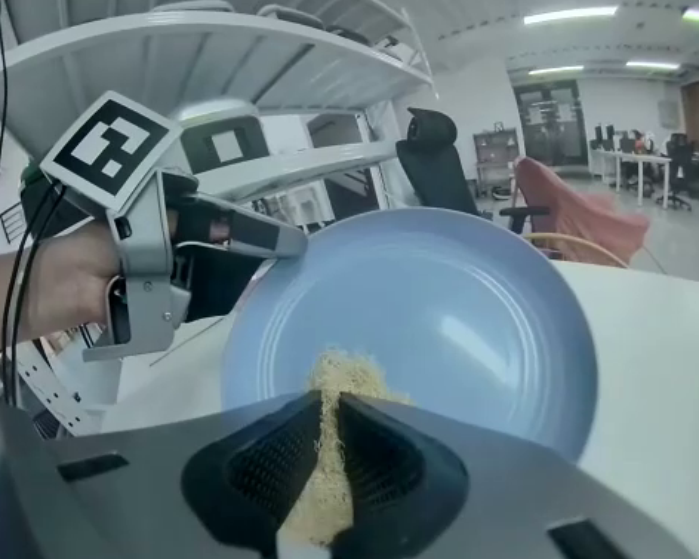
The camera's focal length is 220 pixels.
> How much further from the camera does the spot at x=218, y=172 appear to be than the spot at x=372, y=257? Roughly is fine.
17 cm
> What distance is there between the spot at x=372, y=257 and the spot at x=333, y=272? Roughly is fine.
4 cm
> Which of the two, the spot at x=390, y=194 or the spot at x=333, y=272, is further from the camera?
the spot at x=390, y=194
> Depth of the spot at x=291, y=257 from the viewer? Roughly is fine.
19 cm
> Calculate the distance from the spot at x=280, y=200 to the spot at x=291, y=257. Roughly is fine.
382 cm
